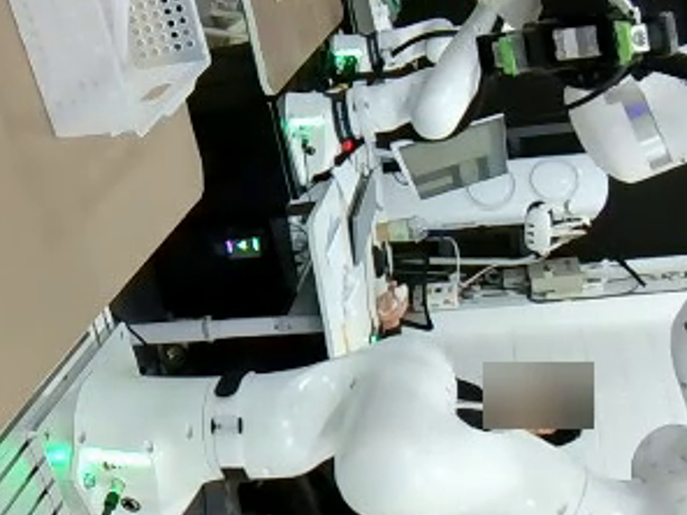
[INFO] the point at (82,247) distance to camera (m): 0.650
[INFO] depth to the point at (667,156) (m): 0.703
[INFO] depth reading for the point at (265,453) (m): 0.819
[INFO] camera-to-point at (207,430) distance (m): 0.815
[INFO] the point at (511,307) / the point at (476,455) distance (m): 4.404
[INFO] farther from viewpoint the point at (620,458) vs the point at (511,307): point at (511,307)
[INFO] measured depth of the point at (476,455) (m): 0.756
